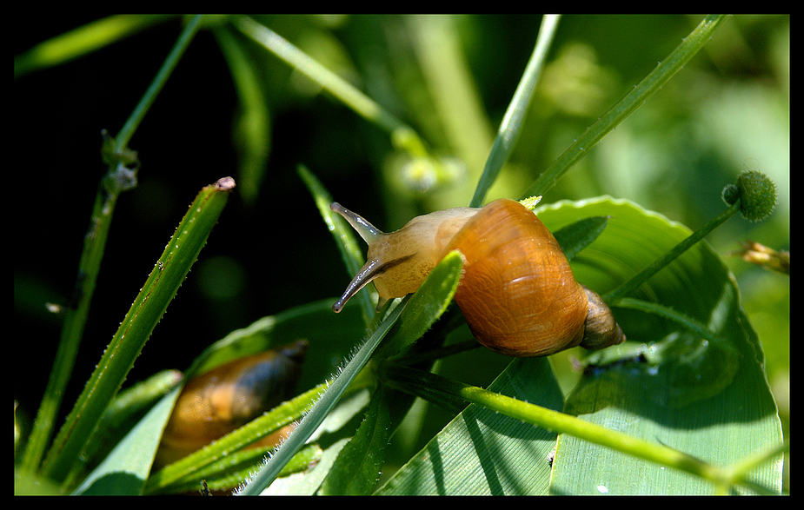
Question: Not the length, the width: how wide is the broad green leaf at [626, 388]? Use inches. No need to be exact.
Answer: 1 inch

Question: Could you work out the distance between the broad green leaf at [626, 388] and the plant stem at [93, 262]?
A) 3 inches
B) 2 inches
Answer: B) 2 inches

